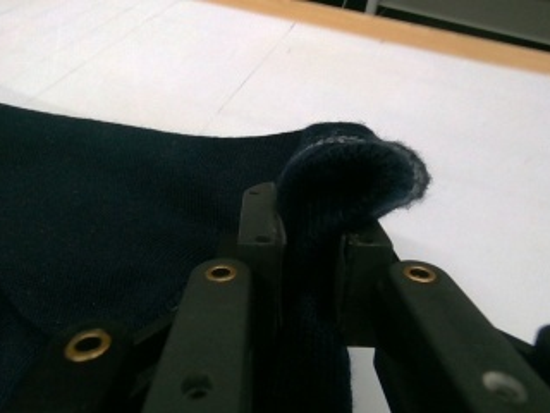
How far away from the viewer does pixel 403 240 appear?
0.184 metres

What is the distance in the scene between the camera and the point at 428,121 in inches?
9.74

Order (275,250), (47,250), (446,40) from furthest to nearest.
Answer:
(446,40) > (47,250) > (275,250)

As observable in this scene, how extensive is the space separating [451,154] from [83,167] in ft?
0.685

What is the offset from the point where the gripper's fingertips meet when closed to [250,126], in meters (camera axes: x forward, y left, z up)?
(0.123, 0.023, 0.059)

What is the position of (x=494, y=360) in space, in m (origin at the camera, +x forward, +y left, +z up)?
(0.052, -0.030, -0.021)

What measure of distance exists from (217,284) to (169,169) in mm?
124

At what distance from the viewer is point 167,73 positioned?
0.272 m

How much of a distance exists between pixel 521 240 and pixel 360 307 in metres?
0.146

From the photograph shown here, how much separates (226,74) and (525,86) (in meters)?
0.223

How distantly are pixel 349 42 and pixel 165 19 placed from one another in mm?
163

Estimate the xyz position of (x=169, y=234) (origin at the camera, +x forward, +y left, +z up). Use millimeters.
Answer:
(164, 47, -13)

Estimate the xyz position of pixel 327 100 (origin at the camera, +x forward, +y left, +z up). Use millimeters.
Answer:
(258, -36, 73)

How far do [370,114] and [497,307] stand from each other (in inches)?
5.53

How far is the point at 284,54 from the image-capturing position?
0.298m

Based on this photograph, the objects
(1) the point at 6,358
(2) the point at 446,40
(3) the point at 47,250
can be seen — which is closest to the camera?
(1) the point at 6,358

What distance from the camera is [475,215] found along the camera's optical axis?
7.74 inches

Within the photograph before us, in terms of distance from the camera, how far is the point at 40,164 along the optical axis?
190mm

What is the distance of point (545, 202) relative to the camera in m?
0.205

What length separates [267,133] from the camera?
0.232m

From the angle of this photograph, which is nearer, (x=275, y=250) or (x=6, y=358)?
(x=275, y=250)

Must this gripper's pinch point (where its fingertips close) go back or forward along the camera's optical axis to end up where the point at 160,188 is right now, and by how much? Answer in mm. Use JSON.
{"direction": "forward", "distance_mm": 66}

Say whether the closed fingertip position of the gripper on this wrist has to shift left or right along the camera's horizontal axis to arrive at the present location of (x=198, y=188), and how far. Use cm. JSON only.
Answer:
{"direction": "left", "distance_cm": 4.3}

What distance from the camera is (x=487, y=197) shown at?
206mm

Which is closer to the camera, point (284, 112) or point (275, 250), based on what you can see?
point (275, 250)

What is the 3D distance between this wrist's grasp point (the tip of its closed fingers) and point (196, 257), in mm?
61

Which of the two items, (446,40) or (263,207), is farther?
(446,40)
